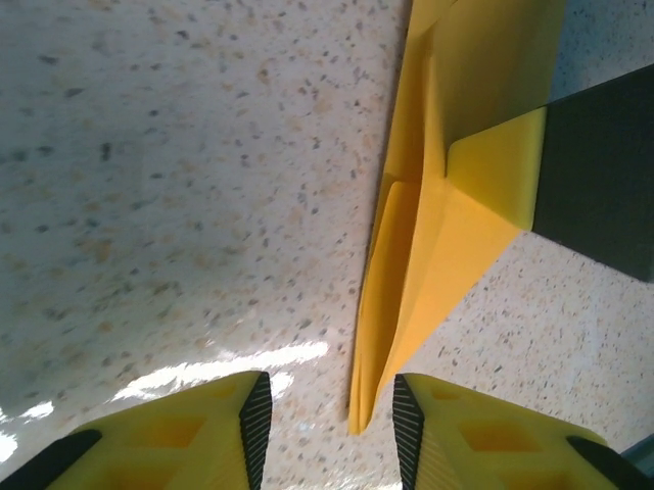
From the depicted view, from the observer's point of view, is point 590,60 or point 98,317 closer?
point 98,317

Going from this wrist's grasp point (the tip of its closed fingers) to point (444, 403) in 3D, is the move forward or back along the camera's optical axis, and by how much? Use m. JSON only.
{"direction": "back", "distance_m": 0.021}

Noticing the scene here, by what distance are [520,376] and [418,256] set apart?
4.26 inches

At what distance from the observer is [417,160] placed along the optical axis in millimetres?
141

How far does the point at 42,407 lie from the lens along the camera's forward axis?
0.098 meters

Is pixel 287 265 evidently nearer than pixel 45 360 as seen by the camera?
No

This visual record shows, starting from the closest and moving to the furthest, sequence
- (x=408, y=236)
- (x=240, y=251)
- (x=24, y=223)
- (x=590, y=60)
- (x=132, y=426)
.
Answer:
(x=132, y=426) < (x=24, y=223) < (x=240, y=251) < (x=408, y=236) < (x=590, y=60)

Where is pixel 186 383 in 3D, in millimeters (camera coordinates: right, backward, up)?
(-41, -116, -41)

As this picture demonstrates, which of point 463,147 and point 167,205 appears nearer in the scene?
point 167,205

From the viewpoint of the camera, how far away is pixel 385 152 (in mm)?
140

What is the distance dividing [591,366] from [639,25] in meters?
0.199

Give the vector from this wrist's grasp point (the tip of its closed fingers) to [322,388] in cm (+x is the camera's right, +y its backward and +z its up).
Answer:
(-0.3, -4.8, -1.7)

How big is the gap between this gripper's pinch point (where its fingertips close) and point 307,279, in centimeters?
4.5

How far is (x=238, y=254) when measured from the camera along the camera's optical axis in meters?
0.118

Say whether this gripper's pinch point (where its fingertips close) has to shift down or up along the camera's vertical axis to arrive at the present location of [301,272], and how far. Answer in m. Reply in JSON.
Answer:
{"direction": "up", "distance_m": 0.025}

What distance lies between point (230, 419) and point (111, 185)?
0.066 meters

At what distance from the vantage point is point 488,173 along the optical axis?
127 mm

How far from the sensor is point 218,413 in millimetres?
68

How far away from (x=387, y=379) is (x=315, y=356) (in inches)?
1.44

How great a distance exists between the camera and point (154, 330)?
109 millimetres

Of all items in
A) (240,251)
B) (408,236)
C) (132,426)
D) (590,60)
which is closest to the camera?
(132,426)

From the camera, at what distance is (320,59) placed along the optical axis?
122mm

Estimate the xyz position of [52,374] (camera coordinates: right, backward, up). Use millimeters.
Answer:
(-68, -98, -32)

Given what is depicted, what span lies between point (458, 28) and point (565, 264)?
5.43 inches

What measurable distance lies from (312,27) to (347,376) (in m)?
0.118

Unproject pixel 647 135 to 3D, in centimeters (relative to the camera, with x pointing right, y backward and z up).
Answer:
(8.0, -9.8, 2.7)

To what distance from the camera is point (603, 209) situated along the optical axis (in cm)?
10.7
